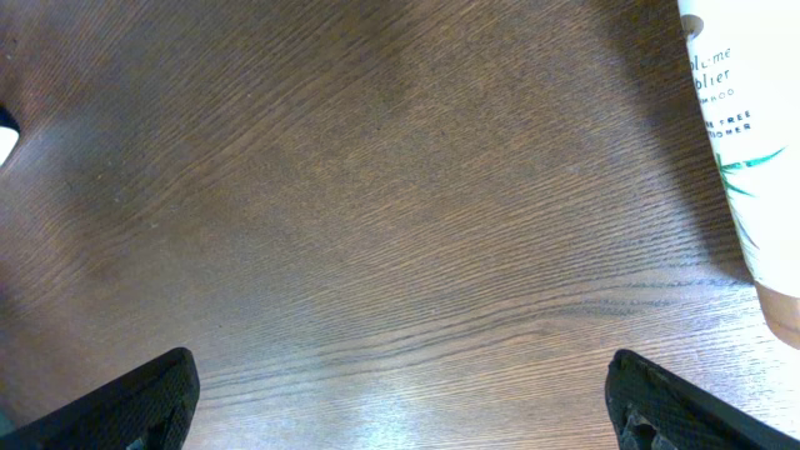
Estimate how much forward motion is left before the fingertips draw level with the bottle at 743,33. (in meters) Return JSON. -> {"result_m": 0.060}
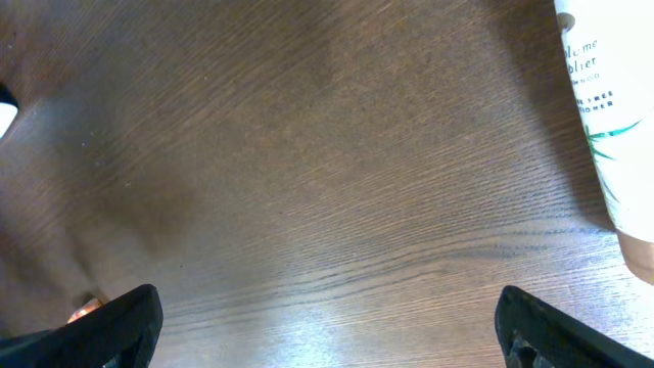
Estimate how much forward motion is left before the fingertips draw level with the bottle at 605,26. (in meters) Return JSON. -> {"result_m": 0.062}
